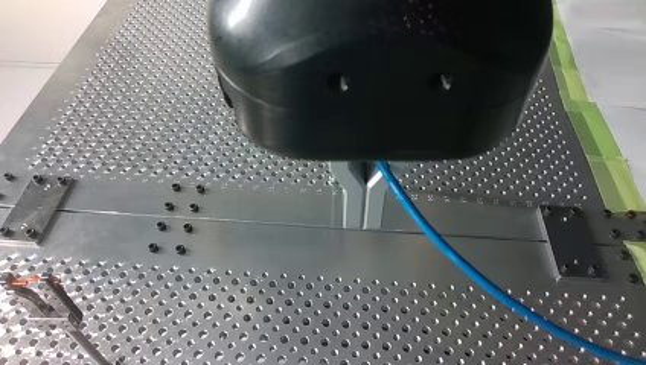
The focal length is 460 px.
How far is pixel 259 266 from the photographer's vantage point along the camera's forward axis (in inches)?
19.97

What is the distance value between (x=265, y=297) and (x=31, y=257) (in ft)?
0.868

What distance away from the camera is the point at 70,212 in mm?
552

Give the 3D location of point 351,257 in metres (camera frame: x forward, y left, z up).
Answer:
(0.516, -0.026, -0.068)

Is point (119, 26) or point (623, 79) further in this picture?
point (119, 26)

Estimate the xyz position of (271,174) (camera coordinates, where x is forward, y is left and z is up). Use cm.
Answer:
(59.7, 7.3, 3.0)

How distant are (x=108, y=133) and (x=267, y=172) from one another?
0.768 feet

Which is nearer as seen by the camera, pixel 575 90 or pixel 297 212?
pixel 297 212

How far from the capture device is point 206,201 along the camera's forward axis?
1.855 feet

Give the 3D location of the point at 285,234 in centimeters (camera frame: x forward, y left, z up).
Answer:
(53.5, 4.9, -4.4)

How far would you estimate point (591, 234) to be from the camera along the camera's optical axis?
1.772 feet

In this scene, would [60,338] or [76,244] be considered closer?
[60,338]

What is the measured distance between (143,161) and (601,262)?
563 millimetres

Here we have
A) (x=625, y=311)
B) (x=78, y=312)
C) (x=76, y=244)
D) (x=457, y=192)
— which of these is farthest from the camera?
(x=457, y=192)

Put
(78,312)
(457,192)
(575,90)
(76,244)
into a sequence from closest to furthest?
(78,312) → (76,244) → (457,192) → (575,90)

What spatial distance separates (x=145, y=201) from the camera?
1.848 ft

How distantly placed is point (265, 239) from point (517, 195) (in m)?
0.316

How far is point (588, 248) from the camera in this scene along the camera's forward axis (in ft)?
1.727

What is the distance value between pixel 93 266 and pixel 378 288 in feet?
1.011

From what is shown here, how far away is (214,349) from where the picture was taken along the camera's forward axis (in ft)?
1.465

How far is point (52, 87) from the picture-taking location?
0.700 meters

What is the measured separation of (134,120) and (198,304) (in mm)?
317

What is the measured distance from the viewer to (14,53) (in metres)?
1.839
